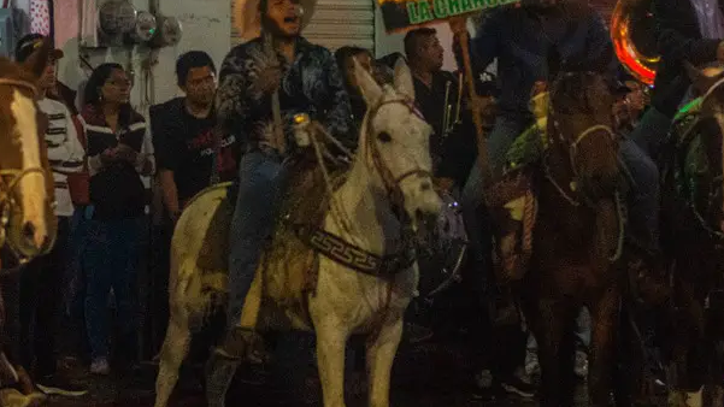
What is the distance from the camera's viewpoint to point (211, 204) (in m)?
11.2

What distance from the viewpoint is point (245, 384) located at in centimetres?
1417

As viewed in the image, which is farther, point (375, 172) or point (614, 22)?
point (614, 22)

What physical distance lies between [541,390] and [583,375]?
14.9 ft

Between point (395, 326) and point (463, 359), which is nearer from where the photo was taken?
point (395, 326)

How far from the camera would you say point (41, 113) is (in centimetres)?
743

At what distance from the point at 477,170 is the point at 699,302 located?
1606mm

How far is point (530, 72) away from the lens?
1168 cm

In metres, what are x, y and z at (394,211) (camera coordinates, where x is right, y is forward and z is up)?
(0.17, 10.03, -0.04)

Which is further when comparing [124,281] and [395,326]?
[124,281]

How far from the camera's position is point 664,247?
11.6m

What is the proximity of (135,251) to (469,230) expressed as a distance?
3217 millimetres

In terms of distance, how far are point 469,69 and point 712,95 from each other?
1.40 meters

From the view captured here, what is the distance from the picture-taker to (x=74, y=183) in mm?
13487

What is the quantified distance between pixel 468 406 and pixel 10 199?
715cm

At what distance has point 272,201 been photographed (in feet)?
34.9

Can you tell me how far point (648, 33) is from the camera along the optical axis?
12047 millimetres

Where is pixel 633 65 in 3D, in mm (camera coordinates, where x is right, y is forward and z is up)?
(2287, 15958, 1163)

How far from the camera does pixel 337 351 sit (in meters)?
10.1

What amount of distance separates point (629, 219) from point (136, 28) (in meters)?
6.37

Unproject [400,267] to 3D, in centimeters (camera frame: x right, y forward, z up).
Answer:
(20, 1006, -34)
